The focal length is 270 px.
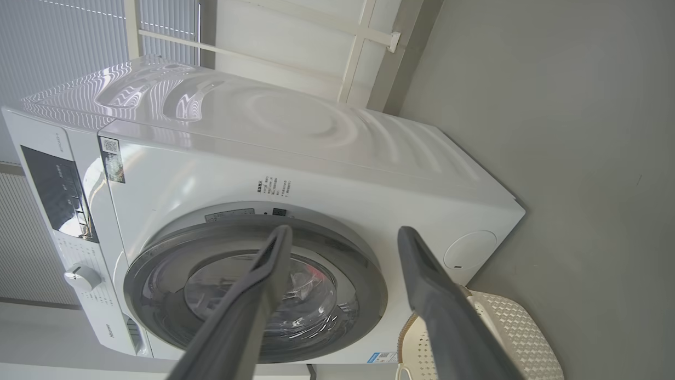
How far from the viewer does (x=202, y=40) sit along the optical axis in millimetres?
1177

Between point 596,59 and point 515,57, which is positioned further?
point 515,57

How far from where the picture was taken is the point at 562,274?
42.5 centimetres

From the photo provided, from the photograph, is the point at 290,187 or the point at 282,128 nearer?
the point at 290,187

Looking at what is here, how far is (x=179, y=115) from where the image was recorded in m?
0.429

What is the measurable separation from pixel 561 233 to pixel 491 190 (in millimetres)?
134

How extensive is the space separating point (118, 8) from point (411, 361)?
64.23 inches

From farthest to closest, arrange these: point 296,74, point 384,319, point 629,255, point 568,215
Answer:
point 296,74, point 384,319, point 568,215, point 629,255

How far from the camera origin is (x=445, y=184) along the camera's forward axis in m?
0.486

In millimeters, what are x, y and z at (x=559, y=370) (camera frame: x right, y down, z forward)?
(332, 269, 365)

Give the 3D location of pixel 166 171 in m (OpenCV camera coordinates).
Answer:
(-0.233, -0.024, 0.364)

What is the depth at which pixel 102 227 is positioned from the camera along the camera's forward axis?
389 millimetres

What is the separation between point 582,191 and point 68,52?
1.809 metres

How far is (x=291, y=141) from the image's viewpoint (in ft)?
1.532

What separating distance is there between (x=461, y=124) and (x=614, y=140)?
0.394 metres

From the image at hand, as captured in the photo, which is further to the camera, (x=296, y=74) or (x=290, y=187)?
(x=296, y=74)

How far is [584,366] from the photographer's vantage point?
0.361 m

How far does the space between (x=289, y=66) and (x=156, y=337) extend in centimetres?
114.0

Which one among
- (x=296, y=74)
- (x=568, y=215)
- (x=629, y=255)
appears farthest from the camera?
(x=296, y=74)

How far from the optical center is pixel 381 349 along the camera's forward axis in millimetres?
692

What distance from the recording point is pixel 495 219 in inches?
19.15

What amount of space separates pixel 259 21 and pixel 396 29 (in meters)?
0.574

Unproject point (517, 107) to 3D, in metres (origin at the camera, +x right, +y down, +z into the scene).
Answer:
(0.388, -0.178, 0.589)
